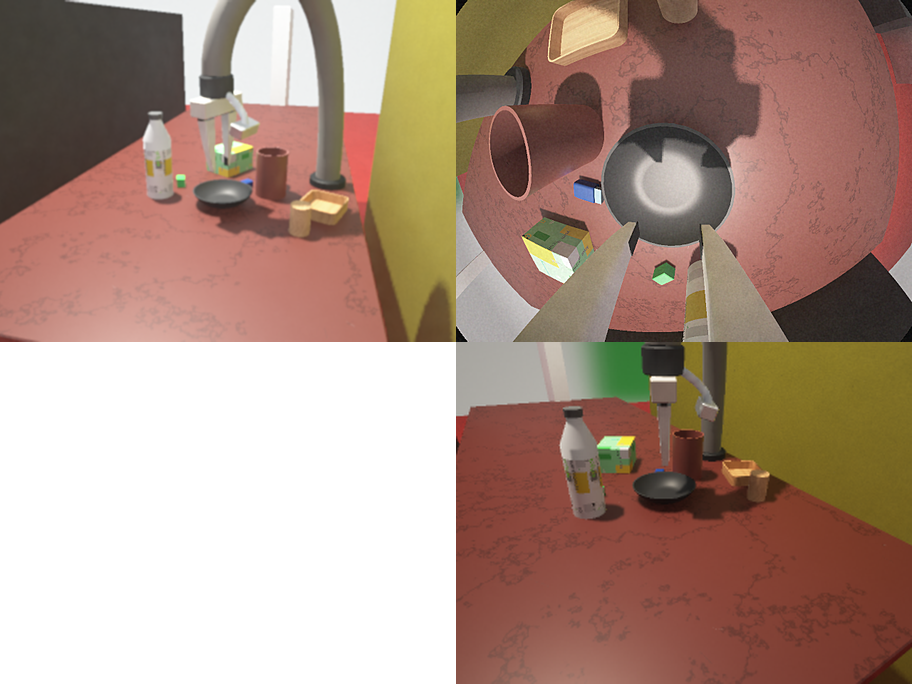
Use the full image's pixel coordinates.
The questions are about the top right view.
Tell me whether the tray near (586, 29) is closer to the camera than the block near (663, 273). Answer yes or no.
Yes.
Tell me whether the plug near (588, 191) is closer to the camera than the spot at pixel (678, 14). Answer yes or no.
No.
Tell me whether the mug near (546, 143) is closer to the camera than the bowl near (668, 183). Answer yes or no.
Yes.
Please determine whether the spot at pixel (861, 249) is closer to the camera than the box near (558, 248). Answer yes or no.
No.
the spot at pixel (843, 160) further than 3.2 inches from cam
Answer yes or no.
Yes.
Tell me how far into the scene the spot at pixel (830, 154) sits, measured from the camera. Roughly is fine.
That's 7 inches.
